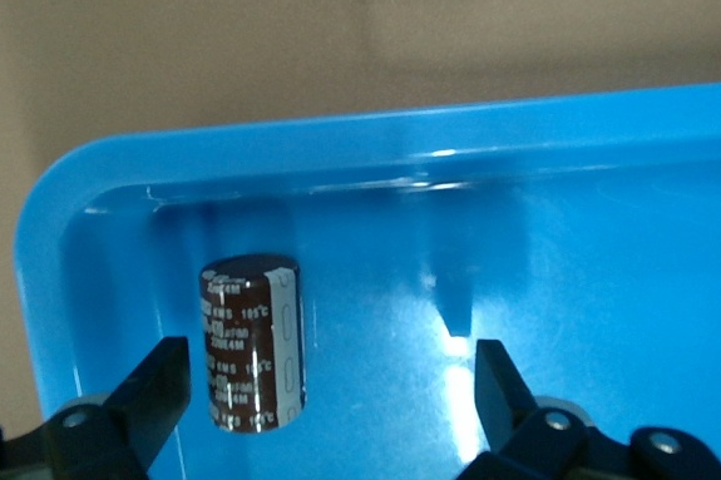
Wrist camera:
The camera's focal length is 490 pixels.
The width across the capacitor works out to 2.7 cm.
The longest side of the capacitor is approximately 5.1 cm.
